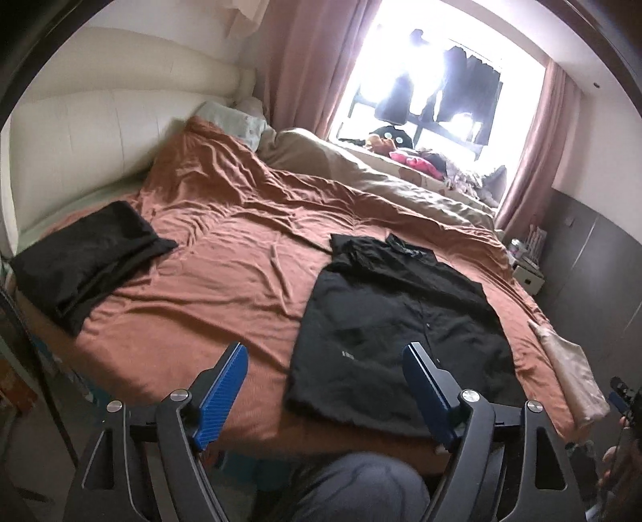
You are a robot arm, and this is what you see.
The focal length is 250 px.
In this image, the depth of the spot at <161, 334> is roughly 29.5 centimetres.
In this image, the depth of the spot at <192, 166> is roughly 74.2 centimetres.
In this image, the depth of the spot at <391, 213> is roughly 97.2 centimetres.
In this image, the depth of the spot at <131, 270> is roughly 35.5 centimetres.
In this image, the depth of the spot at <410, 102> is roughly 166.6 centimetres.
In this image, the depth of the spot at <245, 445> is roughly 23.1 centimetres.
